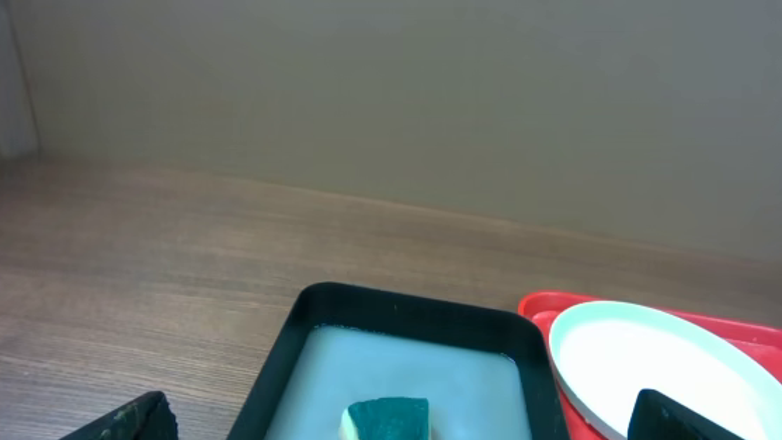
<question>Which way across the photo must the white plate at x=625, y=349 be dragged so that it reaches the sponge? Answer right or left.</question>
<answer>left</answer>
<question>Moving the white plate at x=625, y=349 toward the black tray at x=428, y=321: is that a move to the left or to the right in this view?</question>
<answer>left</answer>
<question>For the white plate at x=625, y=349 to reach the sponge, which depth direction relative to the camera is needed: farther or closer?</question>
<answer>closer</answer>
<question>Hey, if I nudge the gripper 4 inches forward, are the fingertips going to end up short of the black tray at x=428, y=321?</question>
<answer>yep</answer>
